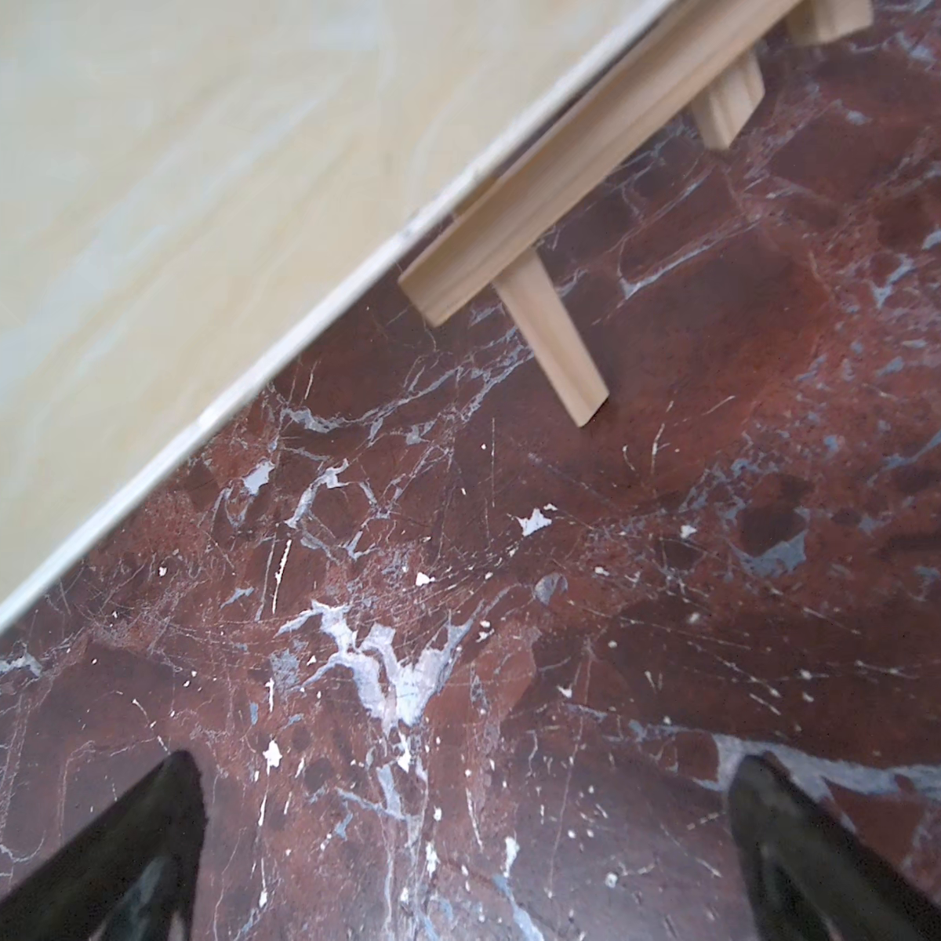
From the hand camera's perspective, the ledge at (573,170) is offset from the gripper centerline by ninety-two millimetres up.
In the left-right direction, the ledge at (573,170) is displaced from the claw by twenty-five millimetres right.
